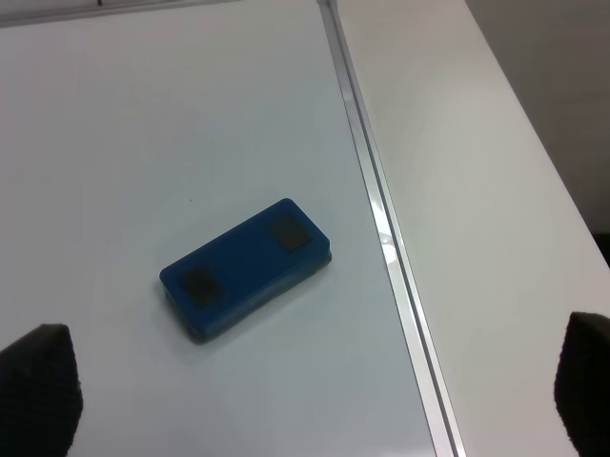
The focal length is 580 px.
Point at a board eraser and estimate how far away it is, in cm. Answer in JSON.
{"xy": [225, 280], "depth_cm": 42.1}
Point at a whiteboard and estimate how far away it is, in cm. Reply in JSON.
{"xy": [155, 128], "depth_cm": 55.7}
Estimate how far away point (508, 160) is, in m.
0.542
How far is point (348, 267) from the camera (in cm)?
45.8
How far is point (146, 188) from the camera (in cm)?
50.5
